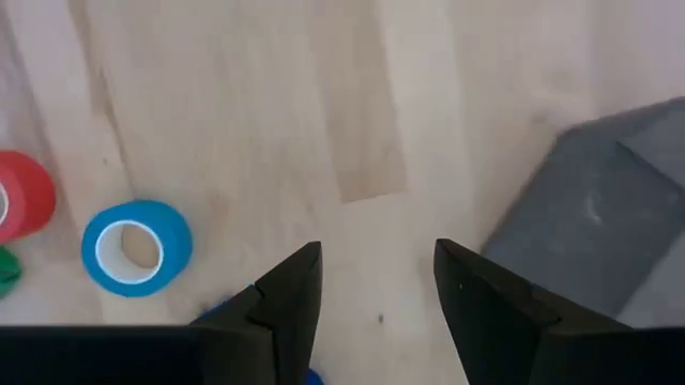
### What's the fingertip-to-target distance if the target is the red tape roll located at (27,187)? Tell me briefly.
approx 239mm

### Quick one: is the blue tape roll located at (130,279) leftward of the tool tip?
yes

